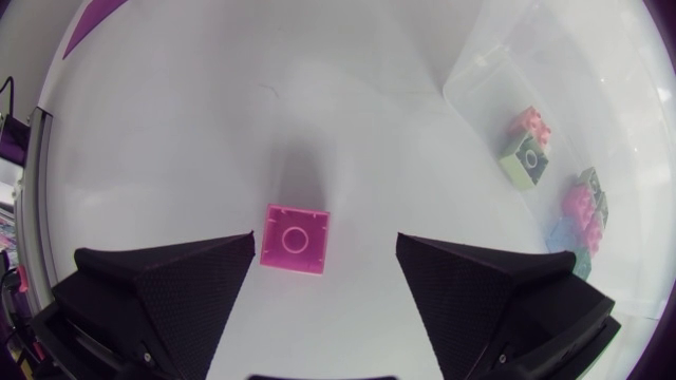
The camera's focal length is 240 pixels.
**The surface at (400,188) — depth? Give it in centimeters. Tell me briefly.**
The range from the camera to the surface at (400,188) is 14.4 cm.

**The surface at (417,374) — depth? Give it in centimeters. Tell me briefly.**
The range from the camera to the surface at (417,374) is 11.3 cm.

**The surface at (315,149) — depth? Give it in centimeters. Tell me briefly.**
The range from the camera to the surface at (315,149) is 14.8 cm.

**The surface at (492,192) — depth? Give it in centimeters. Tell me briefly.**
The range from the camera to the surface at (492,192) is 14.4 cm.

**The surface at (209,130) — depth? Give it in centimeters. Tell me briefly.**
The range from the camera to the surface at (209,130) is 15.0 cm.

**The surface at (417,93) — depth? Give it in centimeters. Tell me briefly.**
The range from the camera to the surface at (417,93) is 16.0 cm.

